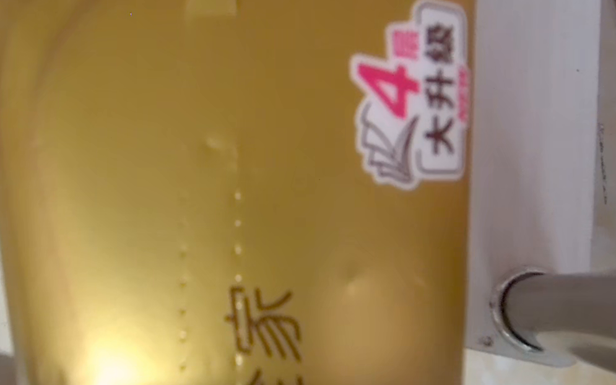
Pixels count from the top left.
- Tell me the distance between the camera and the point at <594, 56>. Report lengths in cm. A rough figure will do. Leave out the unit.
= 20
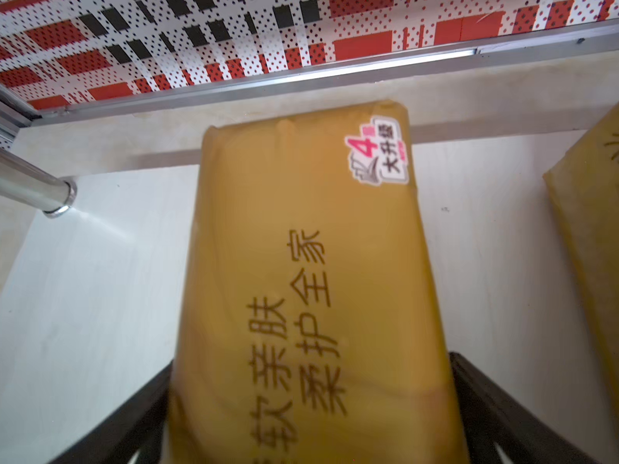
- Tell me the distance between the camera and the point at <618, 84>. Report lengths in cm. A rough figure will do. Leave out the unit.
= 22
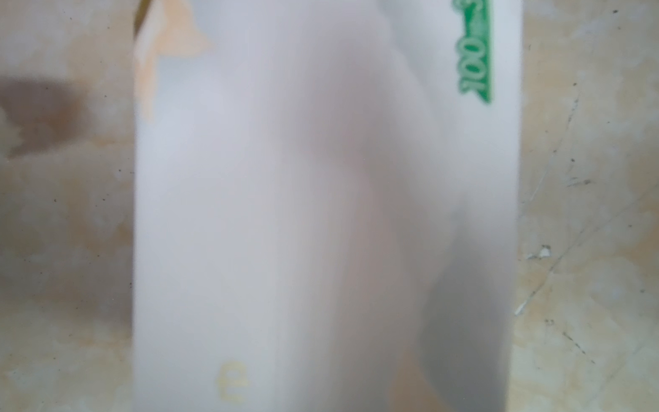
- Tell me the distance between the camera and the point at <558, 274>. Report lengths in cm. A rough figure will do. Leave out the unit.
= 16
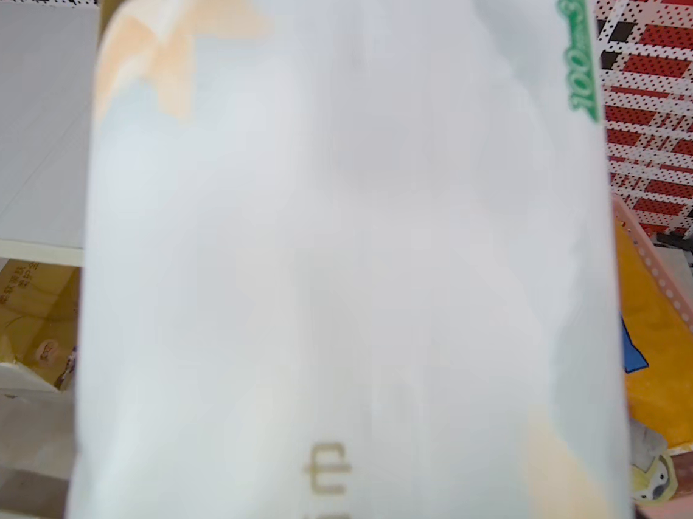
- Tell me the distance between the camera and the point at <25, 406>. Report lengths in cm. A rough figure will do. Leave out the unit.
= 50
